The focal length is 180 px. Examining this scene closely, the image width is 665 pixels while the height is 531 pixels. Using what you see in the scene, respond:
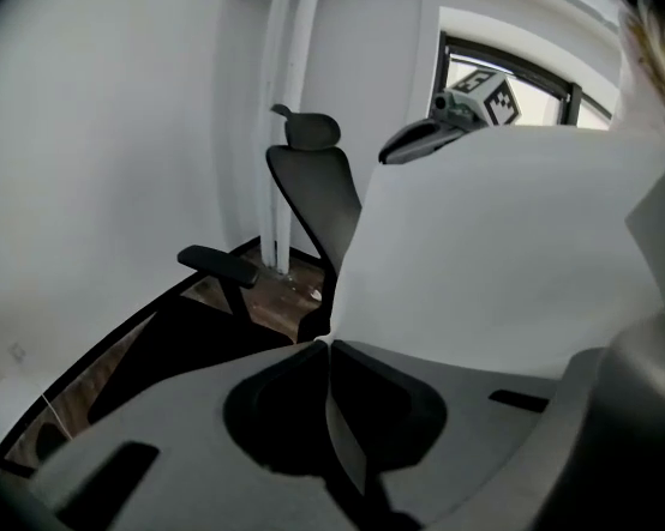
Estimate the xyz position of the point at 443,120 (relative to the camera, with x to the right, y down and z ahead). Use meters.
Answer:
(0.136, -0.172, 0.160)

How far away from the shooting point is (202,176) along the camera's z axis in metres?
0.926

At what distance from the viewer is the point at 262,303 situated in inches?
51.90

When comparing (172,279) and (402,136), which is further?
(172,279)

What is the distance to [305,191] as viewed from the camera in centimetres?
52.3

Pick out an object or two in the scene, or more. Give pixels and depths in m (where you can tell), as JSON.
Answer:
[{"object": "chair", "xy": [315, 193], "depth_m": 0.558}, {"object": "cloth", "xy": [507, 247]}]

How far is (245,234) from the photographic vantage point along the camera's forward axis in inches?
59.15

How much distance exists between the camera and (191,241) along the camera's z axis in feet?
3.455

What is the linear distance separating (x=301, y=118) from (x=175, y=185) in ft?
2.858

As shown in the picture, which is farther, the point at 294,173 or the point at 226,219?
the point at 226,219

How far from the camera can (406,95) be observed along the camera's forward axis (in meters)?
0.644

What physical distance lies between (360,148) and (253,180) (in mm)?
925

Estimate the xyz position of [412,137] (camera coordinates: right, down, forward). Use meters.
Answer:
(0.097, -0.153, 0.178)

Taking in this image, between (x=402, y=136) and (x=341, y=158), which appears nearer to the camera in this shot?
(x=402, y=136)

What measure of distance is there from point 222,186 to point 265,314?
0.987 metres

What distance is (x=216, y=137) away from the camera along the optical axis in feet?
2.864

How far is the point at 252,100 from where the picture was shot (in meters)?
0.928

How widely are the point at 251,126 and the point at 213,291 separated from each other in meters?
1.259
